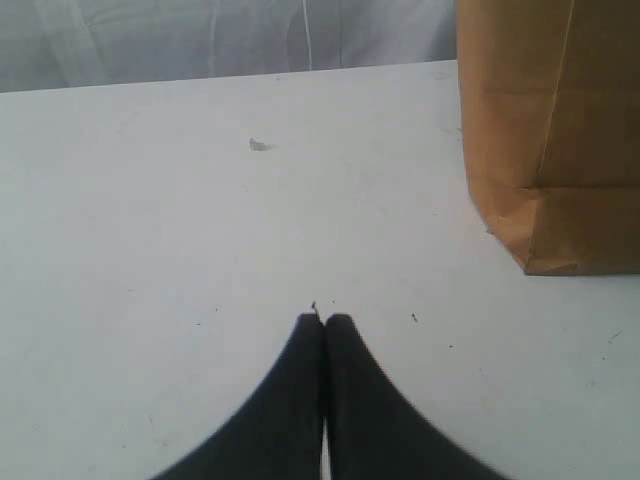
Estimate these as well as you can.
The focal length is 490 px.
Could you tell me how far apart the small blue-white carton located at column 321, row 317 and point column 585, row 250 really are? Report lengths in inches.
no small blue-white carton visible

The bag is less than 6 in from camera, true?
no

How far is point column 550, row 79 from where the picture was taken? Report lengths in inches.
about 11.6 in

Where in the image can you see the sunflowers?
not in this picture

